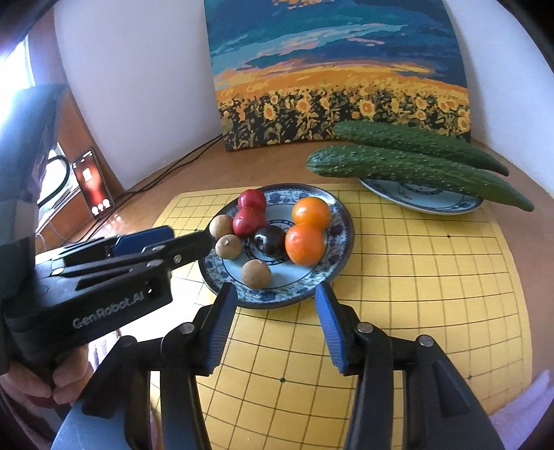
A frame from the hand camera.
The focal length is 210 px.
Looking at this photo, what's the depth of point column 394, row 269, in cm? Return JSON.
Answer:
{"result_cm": 15.7}
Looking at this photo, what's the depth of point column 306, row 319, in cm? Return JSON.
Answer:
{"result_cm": 14.9}
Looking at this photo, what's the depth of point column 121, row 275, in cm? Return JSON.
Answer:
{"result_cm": 6.9}
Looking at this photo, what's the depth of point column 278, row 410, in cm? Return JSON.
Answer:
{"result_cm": 10.5}
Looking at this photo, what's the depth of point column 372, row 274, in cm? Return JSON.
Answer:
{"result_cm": 16.1}
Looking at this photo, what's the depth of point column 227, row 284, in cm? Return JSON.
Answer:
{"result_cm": 10.9}
